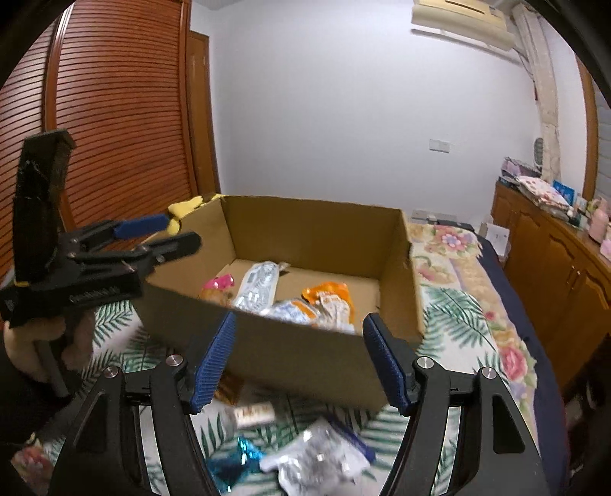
What depth does the camera see the bed seen at (462, 305) at, in centimeters? 29.7cm.
What distance separates pixel (246, 251) from pixel (349, 343), in centimeters? 32.6cm.
If I drew a straight line from pixel (105, 227) to pixel (146, 152), how long would it be, in centimeters? 86.4cm.
